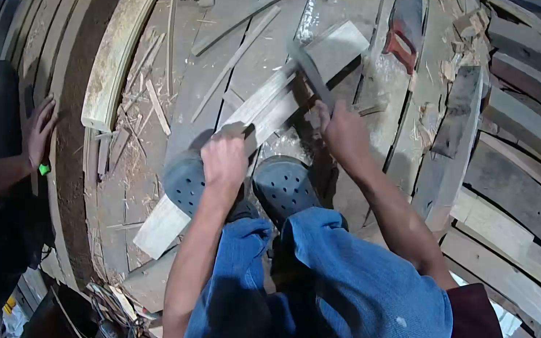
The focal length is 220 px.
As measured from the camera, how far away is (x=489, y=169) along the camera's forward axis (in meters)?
0.453

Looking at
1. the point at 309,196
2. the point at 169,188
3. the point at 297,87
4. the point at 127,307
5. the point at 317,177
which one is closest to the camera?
the point at 169,188

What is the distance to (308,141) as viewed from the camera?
19.78 inches

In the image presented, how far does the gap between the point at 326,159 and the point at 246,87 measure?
0.812ft

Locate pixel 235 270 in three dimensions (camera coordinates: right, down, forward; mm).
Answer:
(-46, 129, 263)

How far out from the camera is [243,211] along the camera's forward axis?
441mm

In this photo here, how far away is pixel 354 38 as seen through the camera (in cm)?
39.6

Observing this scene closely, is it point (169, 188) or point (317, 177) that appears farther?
point (317, 177)

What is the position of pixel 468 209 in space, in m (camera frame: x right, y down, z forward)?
(0.642, 0.120, 0.506)

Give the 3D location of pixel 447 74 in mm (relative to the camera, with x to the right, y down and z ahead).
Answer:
(508, -290, 457)

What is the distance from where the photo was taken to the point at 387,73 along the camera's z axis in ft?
1.528

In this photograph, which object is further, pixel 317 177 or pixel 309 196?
pixel 317 177

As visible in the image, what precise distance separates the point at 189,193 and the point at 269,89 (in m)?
0.247

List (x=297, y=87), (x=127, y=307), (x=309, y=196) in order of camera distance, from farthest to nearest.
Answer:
(x=127, y=307), (x=309, y=196), (x=297, y=87)

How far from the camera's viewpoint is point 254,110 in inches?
16.75

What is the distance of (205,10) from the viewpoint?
39.9cm

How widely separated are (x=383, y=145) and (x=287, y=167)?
10.50 inches

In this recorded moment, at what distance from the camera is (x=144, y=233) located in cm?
48.7

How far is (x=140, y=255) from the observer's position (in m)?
0.548

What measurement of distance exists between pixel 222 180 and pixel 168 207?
21.1 cm

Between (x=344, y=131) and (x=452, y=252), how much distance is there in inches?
24.42

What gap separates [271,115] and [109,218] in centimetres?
54.0
